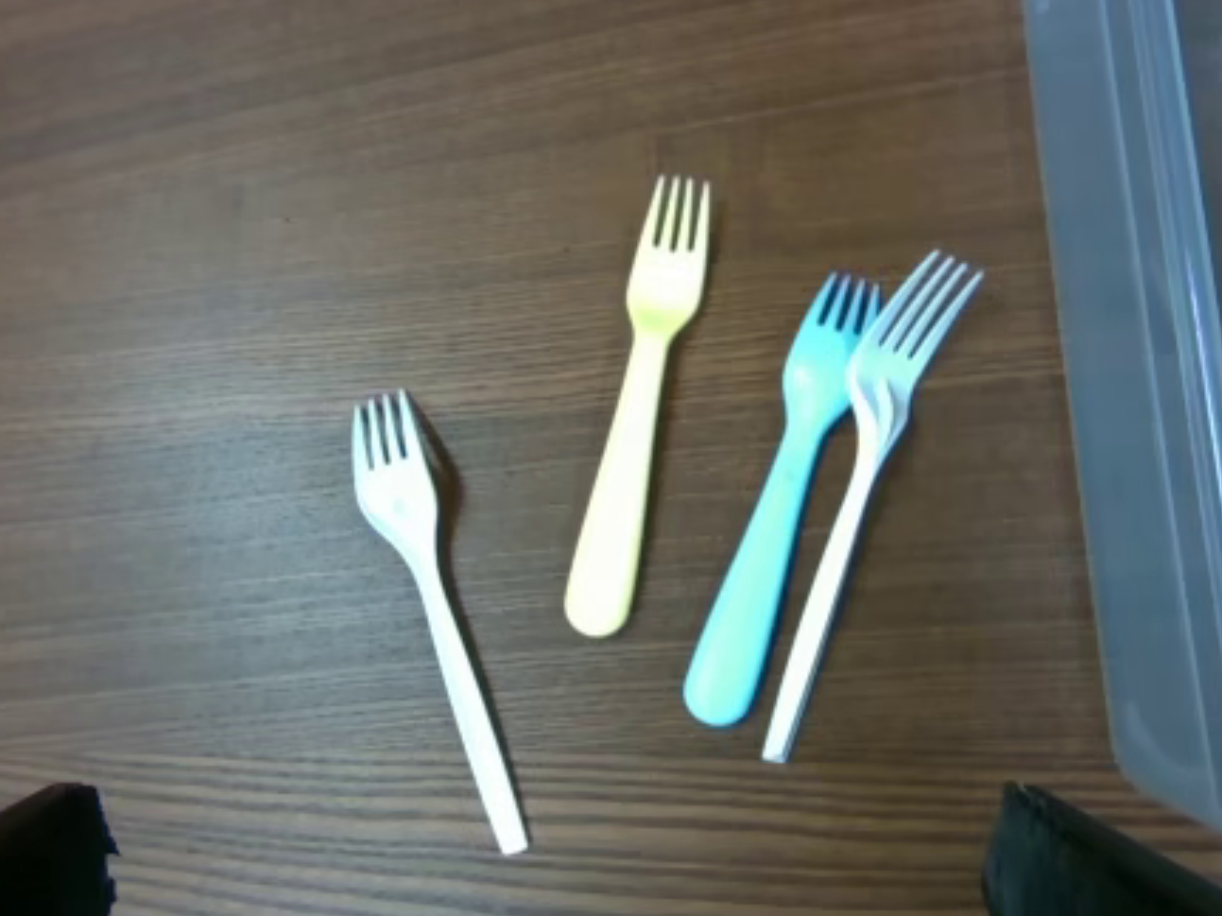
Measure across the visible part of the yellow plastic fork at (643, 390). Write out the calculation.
Actual span ≈ 16.7 cm
Endpoints: (594, 637), (687, 178)
Span in the image = sqrt((687 - 594)^2 + (637 - 178)^2) = 468 px
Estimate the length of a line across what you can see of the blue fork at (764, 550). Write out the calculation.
Actual span ≈ 15.9 cm
Endpoints: (709, 724), (852, 278)
Span in the image = sqrt((852 - 709)^2 + (724 - 278)^2) = 468 px
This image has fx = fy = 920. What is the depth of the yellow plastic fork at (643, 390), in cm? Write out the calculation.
Distance from the camera = focal length * actual span / span in the image = 920 * 16.7 / 468 = 32.8 cm
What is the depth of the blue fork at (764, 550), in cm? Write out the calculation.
Distance from the camera = focal length * actual span / span in the image = 920 * 15.9 / 468 = 31.3 cm
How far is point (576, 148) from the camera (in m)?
0.343
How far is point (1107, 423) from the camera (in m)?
0.296
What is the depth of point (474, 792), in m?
0.317
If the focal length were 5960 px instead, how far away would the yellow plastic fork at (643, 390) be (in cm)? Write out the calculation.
Distance from the camera = focal length * actual span / span in the image = 5960 * 16.7 / 468 = 212.7 cm
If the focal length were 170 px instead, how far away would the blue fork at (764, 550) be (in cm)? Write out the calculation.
Distance from the camera = focal length * actual span / span in the image = 170 * 15.9 / 468 = 5.8 cm
